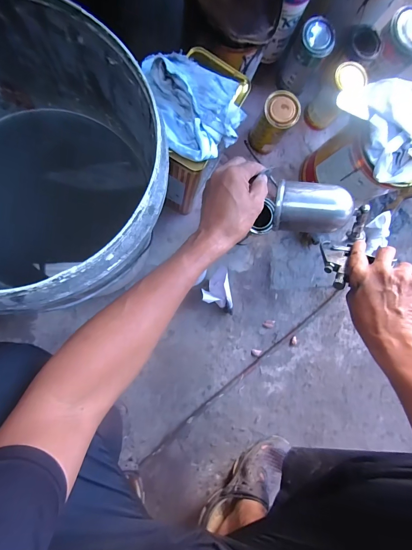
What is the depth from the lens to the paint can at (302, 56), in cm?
62.9
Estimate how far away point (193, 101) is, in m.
0.375
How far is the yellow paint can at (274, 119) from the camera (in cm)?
62.9
